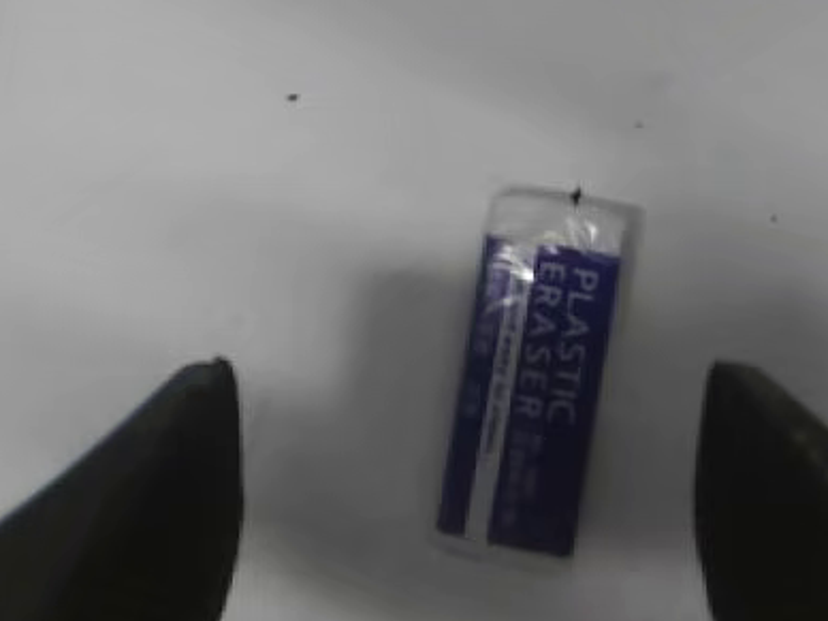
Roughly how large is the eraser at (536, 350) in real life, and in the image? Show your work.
Physical span ~ 5.3 cm
Opposite edges: (500, 550), (566, 193)
Span in the image = sqrt((566 - 500)**2 + (550 - 193)**2) = 363 px
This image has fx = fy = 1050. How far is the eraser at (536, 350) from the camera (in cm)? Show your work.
Depth = focal length * physical span / span in the image = 1050 * 5.3 / 363 = 15.3 cm
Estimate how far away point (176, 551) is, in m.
0.10
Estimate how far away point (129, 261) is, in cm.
16.4
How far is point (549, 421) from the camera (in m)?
0.15
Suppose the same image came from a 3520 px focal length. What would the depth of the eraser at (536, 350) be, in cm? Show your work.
Depth = focal length * physical span / span in the image = 3520 * 5.3 / 363 = 51.4 cm
